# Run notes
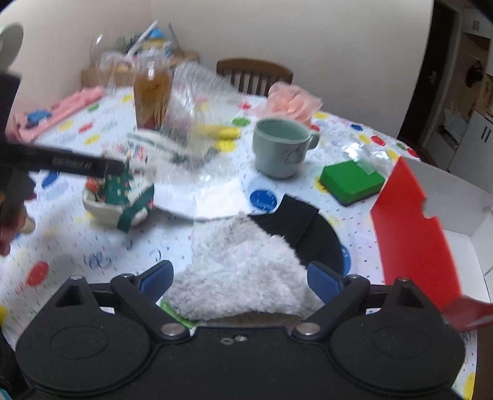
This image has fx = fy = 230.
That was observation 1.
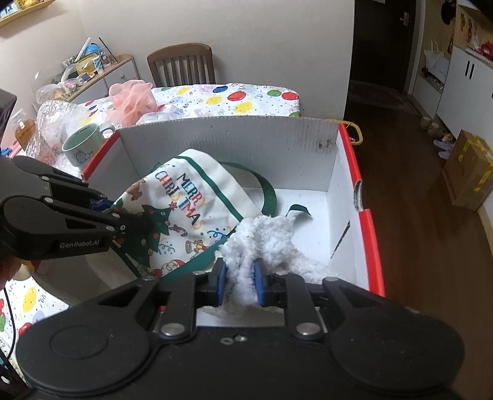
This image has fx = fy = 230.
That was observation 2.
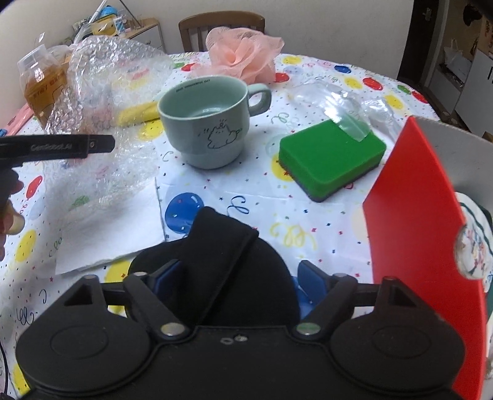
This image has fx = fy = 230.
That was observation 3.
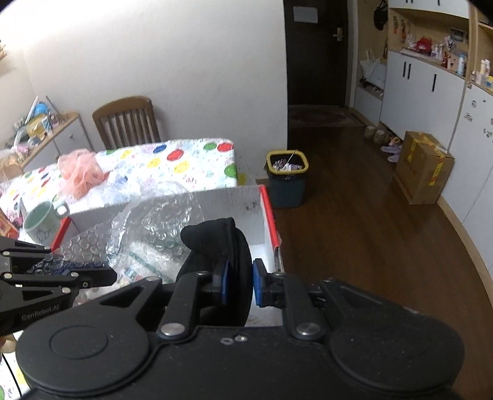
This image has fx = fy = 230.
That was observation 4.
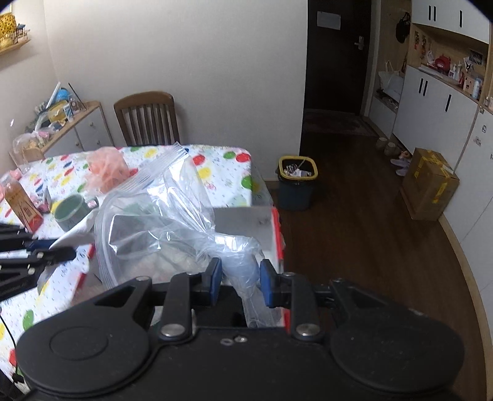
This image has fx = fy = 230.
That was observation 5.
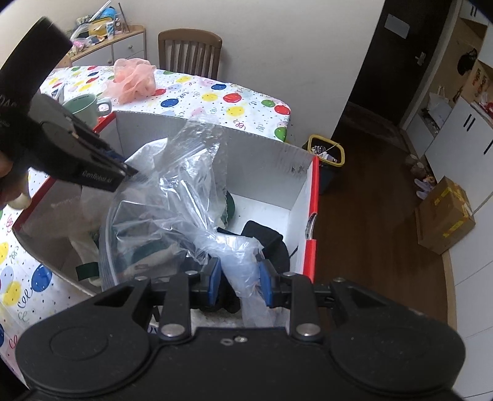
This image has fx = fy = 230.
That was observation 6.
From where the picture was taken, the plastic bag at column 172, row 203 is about 6.6 inches away.
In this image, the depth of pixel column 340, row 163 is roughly 45.6 inches.
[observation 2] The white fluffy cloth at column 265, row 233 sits 6.1 inches from the camera.
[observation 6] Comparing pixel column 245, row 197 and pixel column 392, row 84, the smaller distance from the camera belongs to pixel column 245, row 197.
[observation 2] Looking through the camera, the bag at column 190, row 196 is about 8.7 inches away.
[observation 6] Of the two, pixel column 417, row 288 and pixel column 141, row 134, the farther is pixel column 417, row 288.
